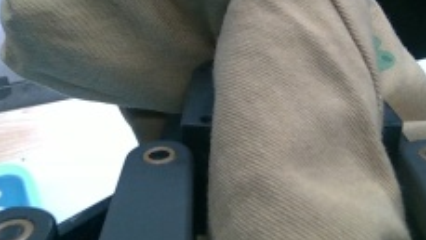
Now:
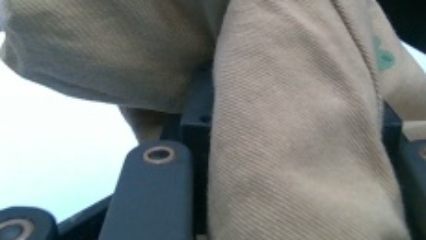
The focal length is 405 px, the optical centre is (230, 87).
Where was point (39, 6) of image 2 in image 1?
moved
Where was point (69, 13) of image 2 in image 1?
moved
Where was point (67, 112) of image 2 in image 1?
hidden
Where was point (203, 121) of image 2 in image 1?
on the gripper
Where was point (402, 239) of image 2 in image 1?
on the gripper
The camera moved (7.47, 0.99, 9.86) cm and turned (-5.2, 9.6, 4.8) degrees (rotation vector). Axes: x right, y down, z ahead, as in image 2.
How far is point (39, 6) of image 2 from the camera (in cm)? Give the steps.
Same point in image 1: it moved, so can't triangulate
Estimated depth ≈ 9.5 cm
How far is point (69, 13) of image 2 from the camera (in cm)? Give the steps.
Same point in image 1: it moved, so can't triangulate
Estimated depth ≈ 9.7 cm
